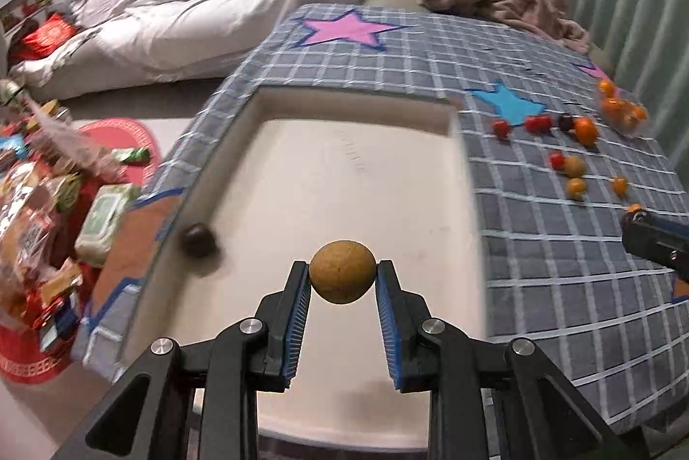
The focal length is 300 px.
Of the white tray near column 355, row 151 and the tan round fruit near column 341, row 271, the camera is closer to the tan round fruit.
In reality, the tan round fruit near column 341, row 271 is 3 cm wide.
